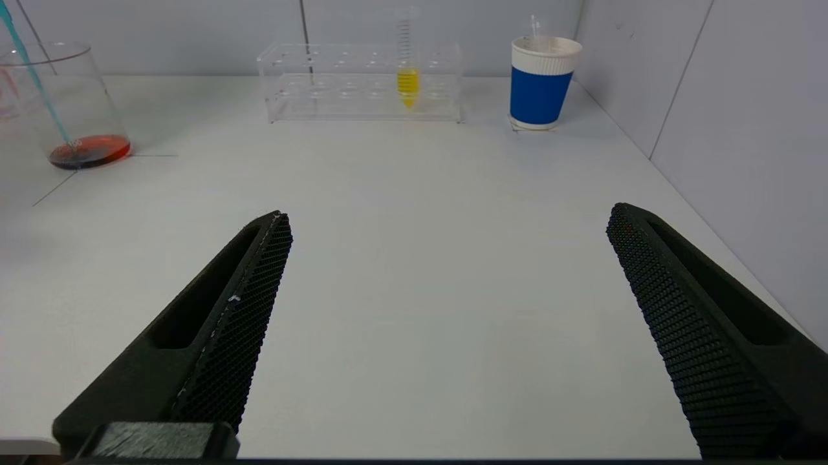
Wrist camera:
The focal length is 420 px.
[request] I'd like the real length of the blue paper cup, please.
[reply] 11.0 cm
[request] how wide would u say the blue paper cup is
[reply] 6.3 cm
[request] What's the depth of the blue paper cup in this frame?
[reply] 44.1 cm
